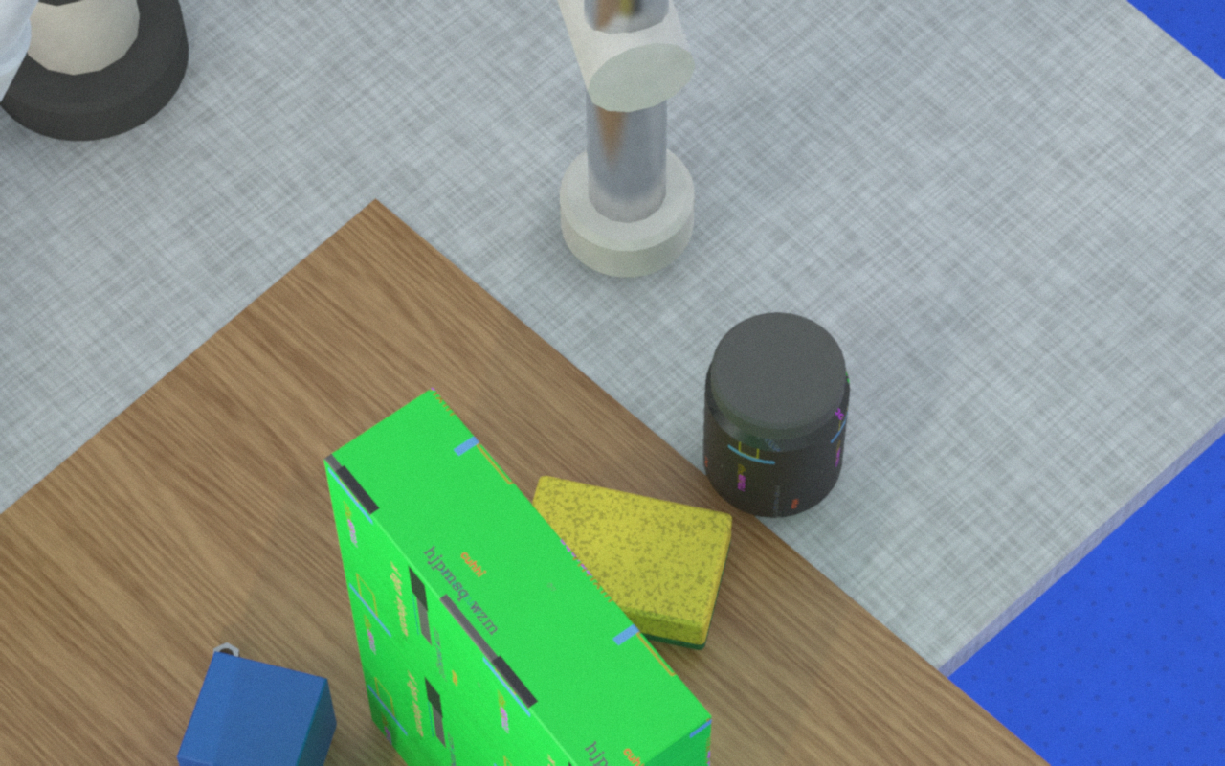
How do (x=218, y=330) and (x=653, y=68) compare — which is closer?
(x=653, y=68)

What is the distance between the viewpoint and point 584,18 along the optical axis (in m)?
1.592

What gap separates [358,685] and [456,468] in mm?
287

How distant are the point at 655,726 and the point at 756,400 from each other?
1.037 feet

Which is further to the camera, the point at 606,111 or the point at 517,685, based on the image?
the point at 606,111

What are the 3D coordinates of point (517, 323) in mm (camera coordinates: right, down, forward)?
(-51, -32, 1734)

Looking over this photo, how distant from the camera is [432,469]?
1374 millimetres

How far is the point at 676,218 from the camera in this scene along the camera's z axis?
1.726m

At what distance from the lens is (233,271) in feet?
5.753

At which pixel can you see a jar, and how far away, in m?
(775,415), 1.593 m

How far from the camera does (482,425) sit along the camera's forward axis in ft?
5.588

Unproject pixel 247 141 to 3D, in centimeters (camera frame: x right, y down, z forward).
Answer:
(-20.4, -13.5, 179.6)

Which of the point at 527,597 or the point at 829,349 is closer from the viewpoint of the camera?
the point at 527,597

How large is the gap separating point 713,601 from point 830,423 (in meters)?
0.110

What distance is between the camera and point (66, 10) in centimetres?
172.6

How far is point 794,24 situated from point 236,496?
0.426 metres

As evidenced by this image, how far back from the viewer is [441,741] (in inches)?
59.21

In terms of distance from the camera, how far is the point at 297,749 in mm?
1550
